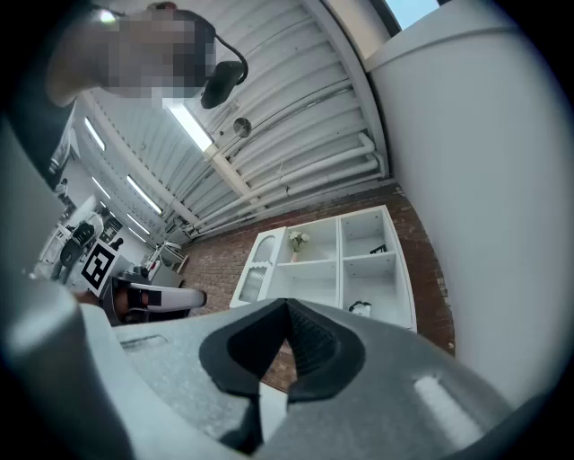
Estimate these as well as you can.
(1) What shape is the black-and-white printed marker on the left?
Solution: The marker is square.
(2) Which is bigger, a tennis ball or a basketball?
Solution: A basketball.
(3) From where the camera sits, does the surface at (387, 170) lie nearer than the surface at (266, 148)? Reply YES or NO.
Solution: YES
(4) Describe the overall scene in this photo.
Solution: A wide fisheye view shows an indoor room with a ribbed white ceiling, pipes and strip lights. A white unit with open compartments stands near a brick wall, with a plain pale surface to the right. Part of a person is at the upper left, and a dark gripper is in the foreground.
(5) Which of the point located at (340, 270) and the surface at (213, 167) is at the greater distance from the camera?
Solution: the surface at (213, 167)
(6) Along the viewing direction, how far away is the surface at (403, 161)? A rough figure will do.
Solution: 0.9 metres
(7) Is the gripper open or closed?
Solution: It looks closed at the tips.
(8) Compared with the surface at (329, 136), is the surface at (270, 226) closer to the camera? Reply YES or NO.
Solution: NO
